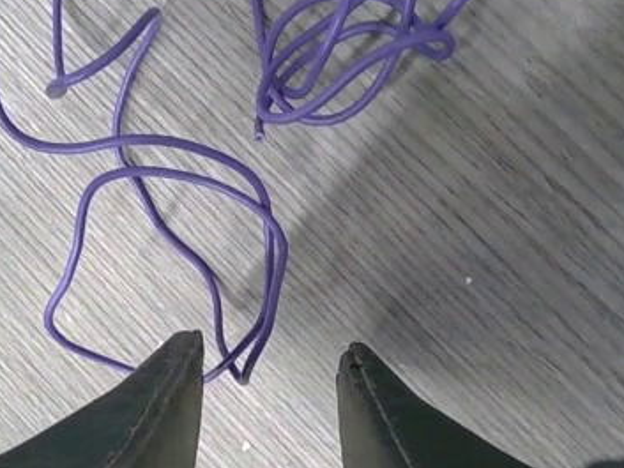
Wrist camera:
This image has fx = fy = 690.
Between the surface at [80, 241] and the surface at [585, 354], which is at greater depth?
surface at [80, 241]
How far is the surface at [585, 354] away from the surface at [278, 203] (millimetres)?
69
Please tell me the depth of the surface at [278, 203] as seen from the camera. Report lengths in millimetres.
152
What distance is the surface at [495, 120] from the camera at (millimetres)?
128
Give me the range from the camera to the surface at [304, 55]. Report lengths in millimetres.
137
